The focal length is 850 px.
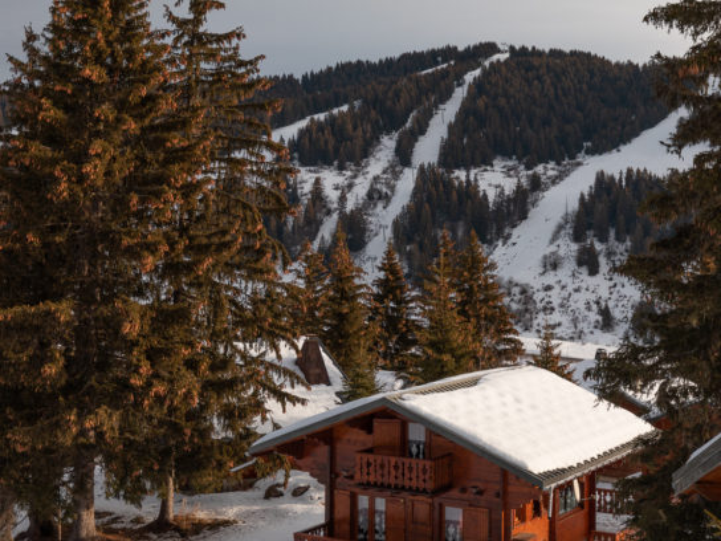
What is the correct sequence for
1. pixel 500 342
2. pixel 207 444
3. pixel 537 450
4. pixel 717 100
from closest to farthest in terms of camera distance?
1. pixel 717 100
2. pixel 537 450
3. pixel 207 444
4. pixel 500 342

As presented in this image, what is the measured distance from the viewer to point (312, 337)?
167 feet

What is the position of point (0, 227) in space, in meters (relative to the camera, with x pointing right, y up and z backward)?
(-10.14, 1.21, -23.43)

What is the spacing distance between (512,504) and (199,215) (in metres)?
12.6

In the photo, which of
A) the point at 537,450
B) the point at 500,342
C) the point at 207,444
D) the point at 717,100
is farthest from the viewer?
the point at 500,342

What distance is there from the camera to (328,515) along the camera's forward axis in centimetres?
2328

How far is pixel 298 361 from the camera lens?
48330mm

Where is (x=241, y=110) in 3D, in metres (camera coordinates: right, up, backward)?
(-4.02, 5.39, -28.22)

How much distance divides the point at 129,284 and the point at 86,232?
1.90 meters

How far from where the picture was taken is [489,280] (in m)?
53.1

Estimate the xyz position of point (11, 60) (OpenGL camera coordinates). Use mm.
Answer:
(-10007, 6010, -23641)

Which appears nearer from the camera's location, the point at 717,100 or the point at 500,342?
the point at 717,100

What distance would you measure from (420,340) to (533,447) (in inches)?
728

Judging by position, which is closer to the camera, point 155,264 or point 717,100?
point 717,100

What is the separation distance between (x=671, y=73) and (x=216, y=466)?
16.9m

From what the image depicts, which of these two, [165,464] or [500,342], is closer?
[165,464]

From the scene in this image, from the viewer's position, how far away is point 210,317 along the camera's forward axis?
26.0 metres

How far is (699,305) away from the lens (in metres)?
14.2

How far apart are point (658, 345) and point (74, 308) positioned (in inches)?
619

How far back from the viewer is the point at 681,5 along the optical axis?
47.9ft

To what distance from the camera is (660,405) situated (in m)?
15.2

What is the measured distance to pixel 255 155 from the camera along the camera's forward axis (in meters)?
28.2

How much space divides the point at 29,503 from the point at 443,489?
11157mm
